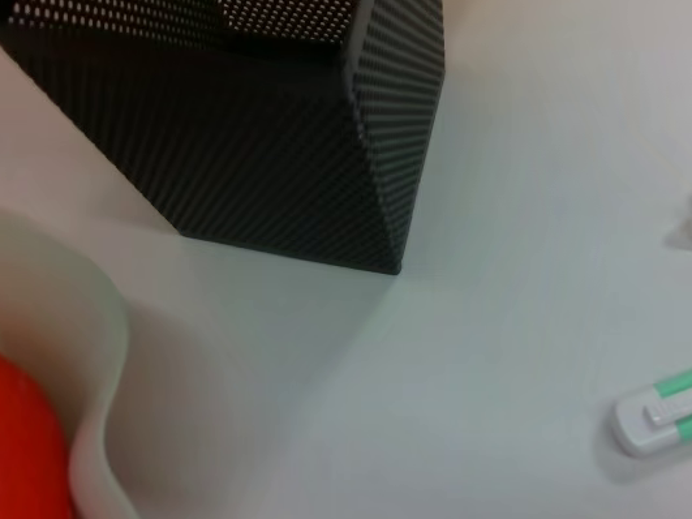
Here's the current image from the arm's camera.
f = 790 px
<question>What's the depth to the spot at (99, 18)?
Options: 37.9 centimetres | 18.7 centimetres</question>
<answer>18.7 centimetres</answer>
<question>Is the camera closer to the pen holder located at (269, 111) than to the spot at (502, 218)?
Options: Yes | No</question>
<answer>Yes</answer>
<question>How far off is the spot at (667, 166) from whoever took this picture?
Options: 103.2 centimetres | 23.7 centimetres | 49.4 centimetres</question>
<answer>23.7 centimetres</answer>
